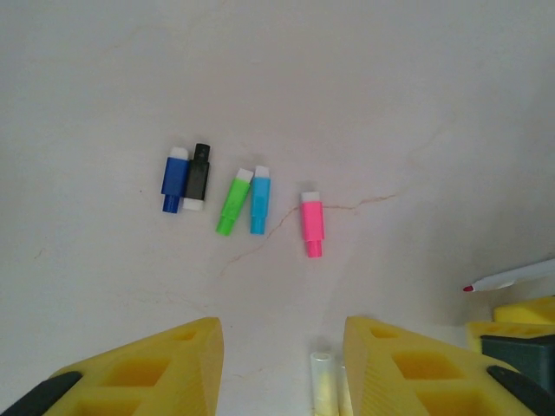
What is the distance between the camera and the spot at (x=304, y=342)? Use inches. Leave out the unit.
8.6
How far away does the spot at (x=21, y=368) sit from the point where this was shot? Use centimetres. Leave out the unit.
20.5
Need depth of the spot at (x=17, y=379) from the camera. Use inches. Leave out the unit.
8.0
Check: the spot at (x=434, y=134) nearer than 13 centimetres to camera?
No.
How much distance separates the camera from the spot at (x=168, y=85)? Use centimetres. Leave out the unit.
21.8
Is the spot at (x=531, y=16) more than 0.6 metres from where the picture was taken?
No.
